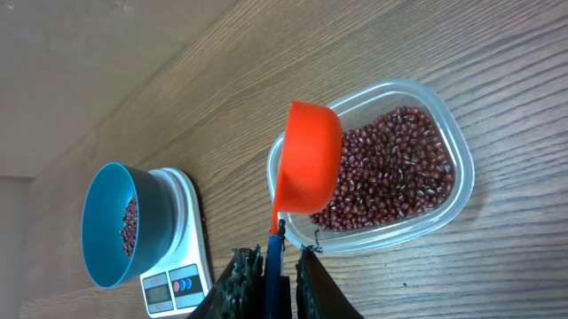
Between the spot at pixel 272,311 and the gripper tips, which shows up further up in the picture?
the gripper tips

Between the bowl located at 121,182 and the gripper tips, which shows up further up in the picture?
the bowl located at 121,182

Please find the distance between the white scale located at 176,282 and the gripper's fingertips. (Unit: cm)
38.8

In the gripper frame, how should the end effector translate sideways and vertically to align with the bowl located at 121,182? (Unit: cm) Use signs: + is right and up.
(-25.5, -15.0)

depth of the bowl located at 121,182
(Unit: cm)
45.0

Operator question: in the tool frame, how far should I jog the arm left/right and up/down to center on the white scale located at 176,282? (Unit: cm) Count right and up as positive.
(-15.6, -26.8)

